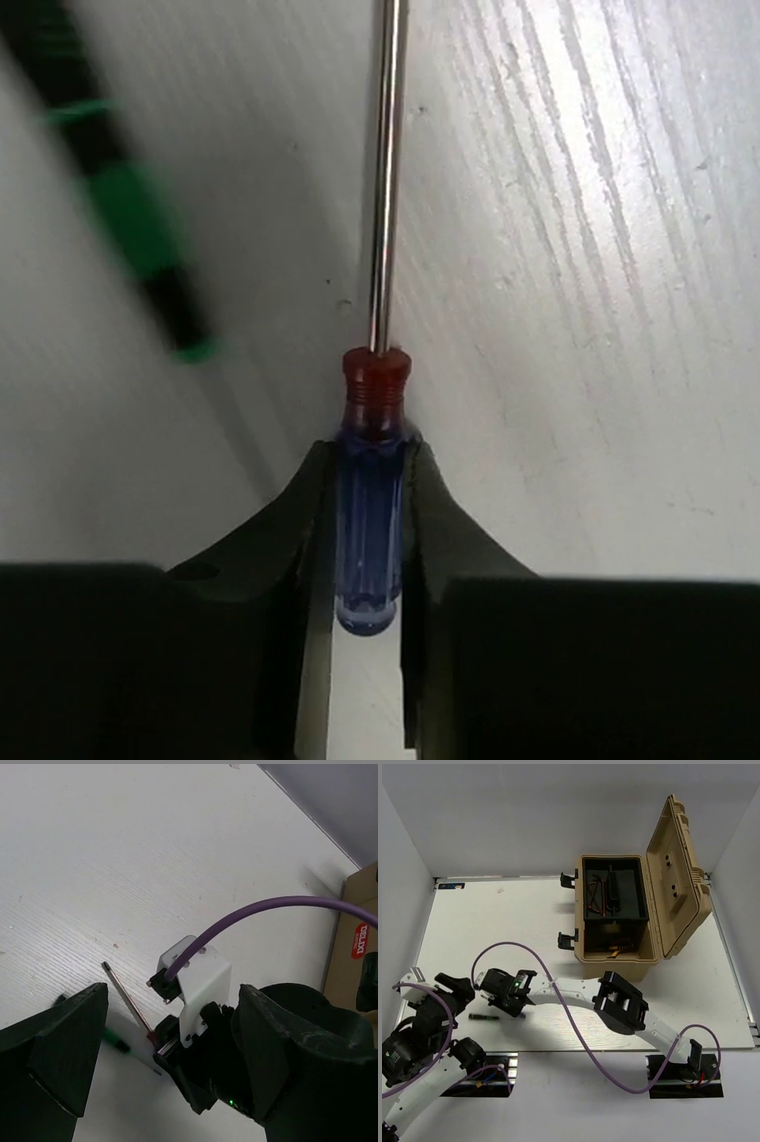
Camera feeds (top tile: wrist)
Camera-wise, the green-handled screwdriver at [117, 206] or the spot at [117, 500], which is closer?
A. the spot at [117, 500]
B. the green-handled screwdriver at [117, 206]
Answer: B
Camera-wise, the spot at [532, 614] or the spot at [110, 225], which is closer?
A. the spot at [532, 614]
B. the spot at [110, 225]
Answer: A
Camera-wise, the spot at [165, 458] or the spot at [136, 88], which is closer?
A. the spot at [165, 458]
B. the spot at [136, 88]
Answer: B
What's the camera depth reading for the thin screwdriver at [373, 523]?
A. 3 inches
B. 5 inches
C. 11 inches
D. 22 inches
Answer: B
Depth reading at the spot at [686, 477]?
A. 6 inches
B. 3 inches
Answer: A
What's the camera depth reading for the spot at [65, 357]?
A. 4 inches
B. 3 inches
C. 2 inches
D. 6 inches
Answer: D
